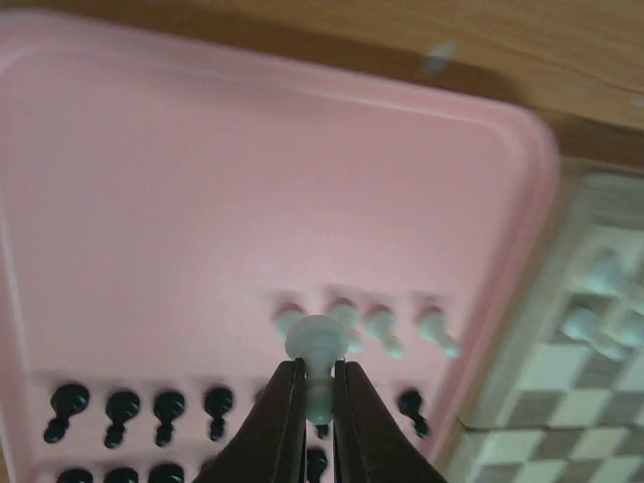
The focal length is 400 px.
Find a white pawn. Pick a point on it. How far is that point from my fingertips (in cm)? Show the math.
Where the fingertips would meet: pixel (321, 385), depth: about 9.5 cm
White pawn: pixel (380, 322), depth: about 19.1 cm
Ahead = object depth - fingertip depth = 19.1 - 9.5 = 9.6 cm
Right of the fingertips: about 3.0 cm
Down from the fingertips: about 0.4 cm
Distance = sqrt(ahead^2 + right^2 + down^2) = sqrt(9.6^2 + 3.0^2 + 0.4^2) = 10.1 cm
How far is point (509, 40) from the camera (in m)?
0.15
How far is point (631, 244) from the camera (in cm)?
17.5
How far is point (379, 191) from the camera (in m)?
0.17
